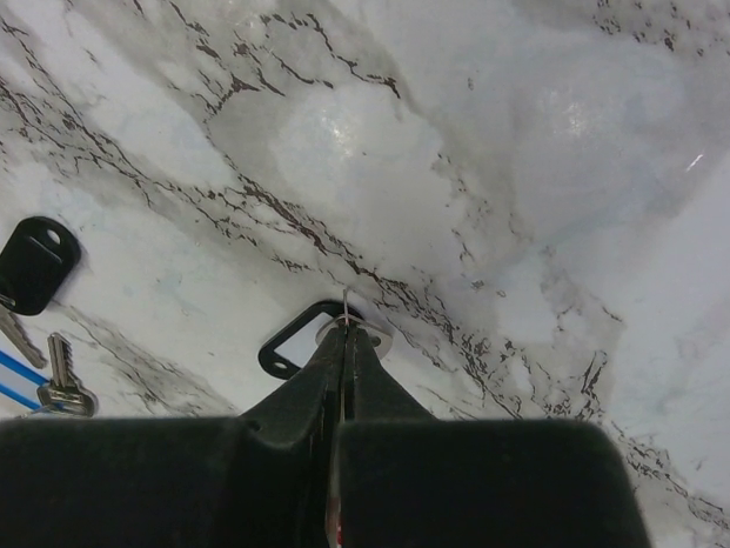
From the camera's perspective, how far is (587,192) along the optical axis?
12.1 centimetres

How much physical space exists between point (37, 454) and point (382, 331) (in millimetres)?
131

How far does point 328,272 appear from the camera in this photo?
149 millimetres

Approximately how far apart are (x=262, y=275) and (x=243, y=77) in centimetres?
6.3

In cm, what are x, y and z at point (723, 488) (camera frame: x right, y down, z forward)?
(14.2, 8.5, 18.0)

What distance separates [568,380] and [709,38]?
0.108 meters

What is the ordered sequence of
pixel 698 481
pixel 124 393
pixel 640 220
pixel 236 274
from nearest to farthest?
pixel 640 220
pixel 236 274
pixel 698 481
pixel 124 393

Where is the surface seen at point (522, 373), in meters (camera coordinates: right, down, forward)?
(0.055, 0.035, 0.161)

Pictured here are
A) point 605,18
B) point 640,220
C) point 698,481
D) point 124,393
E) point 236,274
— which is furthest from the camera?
point 124,393

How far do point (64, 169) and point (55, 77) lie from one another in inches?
1.14

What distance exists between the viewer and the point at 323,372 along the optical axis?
0.340 feet

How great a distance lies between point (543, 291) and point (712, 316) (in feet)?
0.165

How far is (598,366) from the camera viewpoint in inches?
6.06

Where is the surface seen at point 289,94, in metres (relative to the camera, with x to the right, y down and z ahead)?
(-0.019, -0.046, 0.119)

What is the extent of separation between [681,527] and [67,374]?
27.9cm

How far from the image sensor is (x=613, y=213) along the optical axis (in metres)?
0.123

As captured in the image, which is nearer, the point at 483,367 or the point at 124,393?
the point at 483,367

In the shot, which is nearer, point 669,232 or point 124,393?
point 669,232

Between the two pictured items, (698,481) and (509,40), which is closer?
(509,40)

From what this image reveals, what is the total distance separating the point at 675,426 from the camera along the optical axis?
0.540 feet

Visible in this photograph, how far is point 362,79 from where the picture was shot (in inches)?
4.47

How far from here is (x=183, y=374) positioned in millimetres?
192

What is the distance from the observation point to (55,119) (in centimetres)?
13.3
